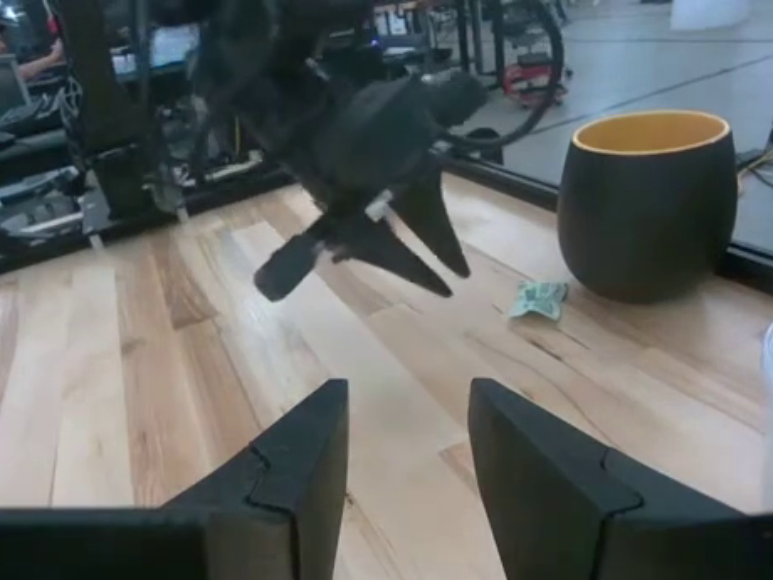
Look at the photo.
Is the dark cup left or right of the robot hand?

Right.

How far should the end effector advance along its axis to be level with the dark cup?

21.7 centimetres.

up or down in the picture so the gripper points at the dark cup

Up.

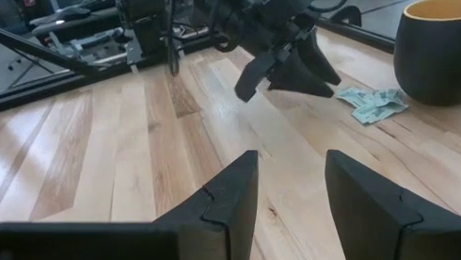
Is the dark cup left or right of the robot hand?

Right.

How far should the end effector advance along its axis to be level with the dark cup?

21.1 centimetres.

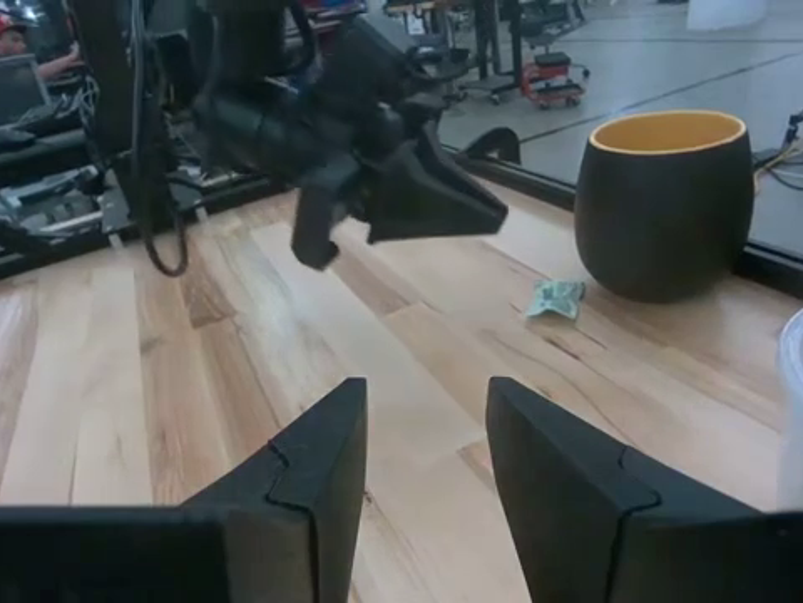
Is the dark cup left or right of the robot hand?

Right.

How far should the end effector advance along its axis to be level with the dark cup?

21.7 centimetres.

